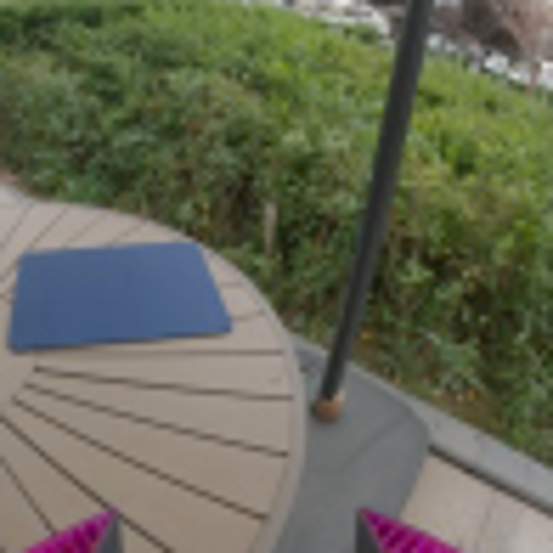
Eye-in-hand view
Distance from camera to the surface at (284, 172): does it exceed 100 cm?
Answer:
yep
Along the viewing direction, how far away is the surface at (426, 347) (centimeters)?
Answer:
157.6 cm
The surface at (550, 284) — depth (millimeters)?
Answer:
1403 mm
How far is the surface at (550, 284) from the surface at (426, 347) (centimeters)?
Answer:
46.9 cm
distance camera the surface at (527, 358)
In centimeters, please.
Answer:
145.9 cm
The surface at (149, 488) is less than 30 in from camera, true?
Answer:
yep
